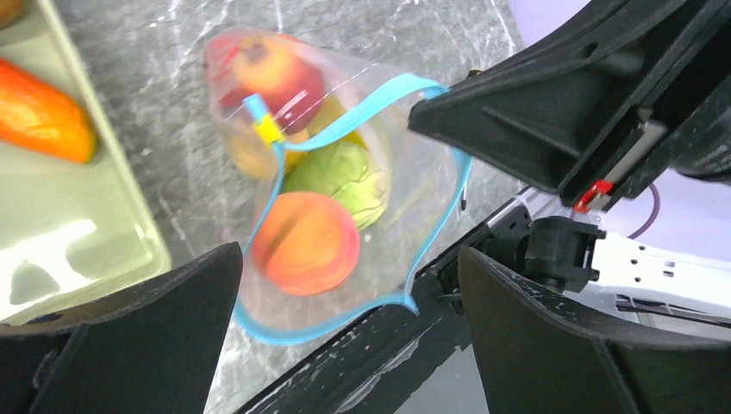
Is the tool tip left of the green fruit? no
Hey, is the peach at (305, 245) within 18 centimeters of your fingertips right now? yes
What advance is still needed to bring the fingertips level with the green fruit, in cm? 13.8 centimeters
